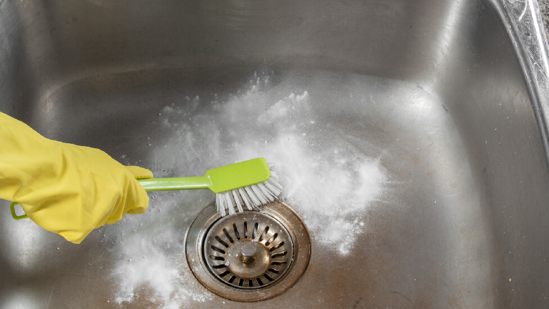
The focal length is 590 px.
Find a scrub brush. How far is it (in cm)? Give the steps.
Pixel: (223, 184)
Opposite edges: (11, 205), (278, 184)
Apparent span = √((278 - 11)² + (205 - 184)²) = 268 px
Real span ≈ 26.5 cm
Depth = focal length · real span / apparent span = 590 · 26.5 / 268 = 58.3 cm
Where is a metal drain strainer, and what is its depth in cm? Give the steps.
Pixel: (248, 251)
Opposite edges: (186, 255), (309, 248)
Apparent span = √((309 - 186)² + (255 - 248)²) = 123 px
Real span ≈ 12.0 cm
Depth = focal length · real span / apparent span = 590 · 12.0 / 123 = 57.6 cm
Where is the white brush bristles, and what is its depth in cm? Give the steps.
Pixel: (249, 196)
Opposite edges: (216, 208), (281, 185)
Apparent span = √((281 - 216)² + (208 - 185)²) = 69 px
Real span ≈ 6.8 cm
Depth = focal length · real span / apparent span = 590 · 6.8 / 69 = 58.1 cm
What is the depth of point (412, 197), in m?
0.588
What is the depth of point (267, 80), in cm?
65.1
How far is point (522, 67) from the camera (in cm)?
50.4
